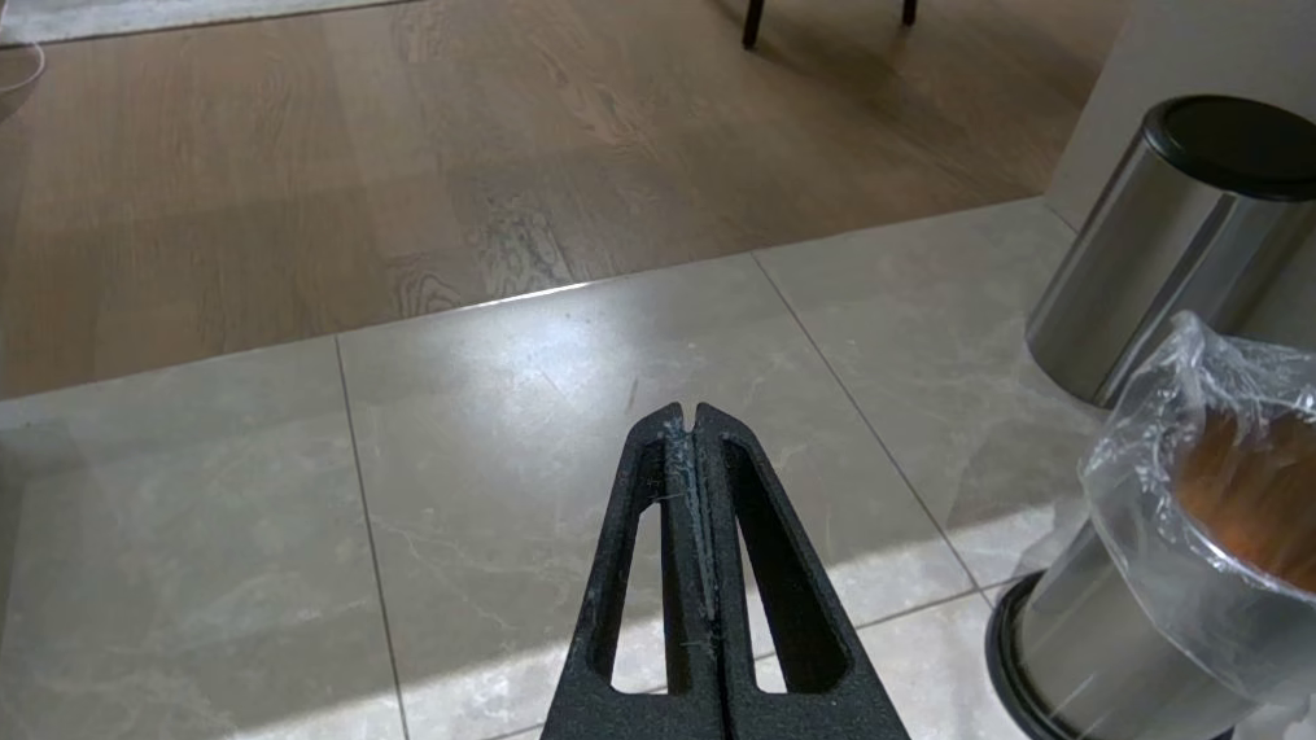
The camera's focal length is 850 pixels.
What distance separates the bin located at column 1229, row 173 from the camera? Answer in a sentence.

Measured from the camera, the bin located at column 1229, row 173 is 0.850 m away.

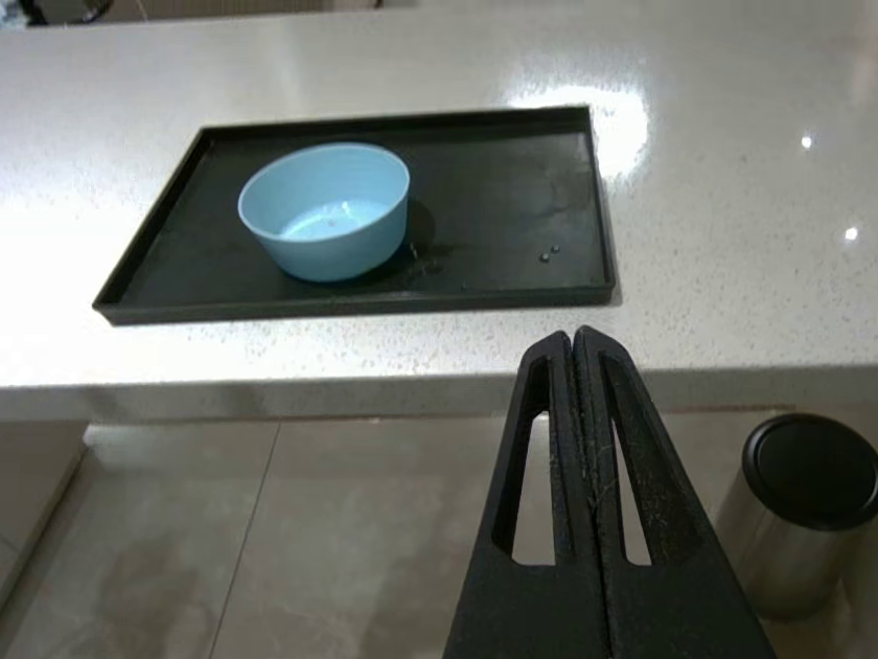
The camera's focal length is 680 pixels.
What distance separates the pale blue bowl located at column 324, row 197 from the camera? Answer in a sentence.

Measured from the camera, the pale blue bowl located at column 324, row 197 is 0.532 m away.

